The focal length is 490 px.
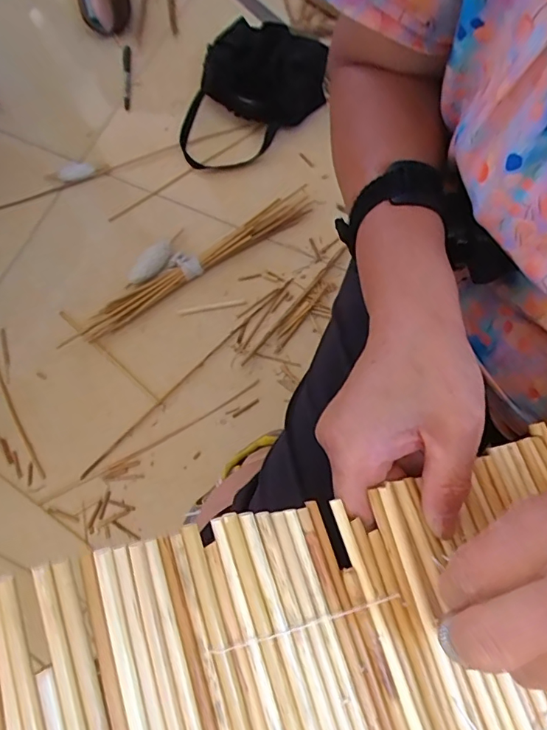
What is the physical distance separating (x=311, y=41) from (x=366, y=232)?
34.66 inches

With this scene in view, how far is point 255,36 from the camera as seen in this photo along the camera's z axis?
932 mm

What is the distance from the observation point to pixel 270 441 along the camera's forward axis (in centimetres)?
63.9

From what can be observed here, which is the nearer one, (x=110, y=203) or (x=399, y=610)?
(x=399, y=610)

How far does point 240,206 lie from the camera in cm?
85.4

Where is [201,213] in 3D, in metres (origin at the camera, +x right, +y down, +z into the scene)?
(-0.123, -0.258, 0.836)

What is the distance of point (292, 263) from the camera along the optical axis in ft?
2.619

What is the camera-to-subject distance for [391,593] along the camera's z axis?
218 mm

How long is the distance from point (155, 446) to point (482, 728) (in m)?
0.567

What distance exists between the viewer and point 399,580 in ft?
0.724

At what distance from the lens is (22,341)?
2.556 ft

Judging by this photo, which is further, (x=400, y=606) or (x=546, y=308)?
(x=546, y=308)

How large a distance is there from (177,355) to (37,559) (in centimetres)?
34.2

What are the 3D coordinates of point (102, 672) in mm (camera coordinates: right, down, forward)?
(-68, 121, 193)

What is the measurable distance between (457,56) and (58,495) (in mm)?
688

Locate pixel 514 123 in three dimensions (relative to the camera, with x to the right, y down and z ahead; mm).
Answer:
(111, -111, 225)

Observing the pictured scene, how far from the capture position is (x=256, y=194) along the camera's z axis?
2.799 feet

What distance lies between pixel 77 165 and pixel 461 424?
2.738ft

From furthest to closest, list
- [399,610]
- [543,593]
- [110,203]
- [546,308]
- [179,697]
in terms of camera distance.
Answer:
[110,203] > [546,308] > [399,610] > [179,697] > [543,593]

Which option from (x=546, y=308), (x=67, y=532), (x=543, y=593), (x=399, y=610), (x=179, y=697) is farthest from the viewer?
(x=67, y=532)

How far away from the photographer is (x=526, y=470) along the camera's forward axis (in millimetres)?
250

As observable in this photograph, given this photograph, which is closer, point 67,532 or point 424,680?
point 424,680
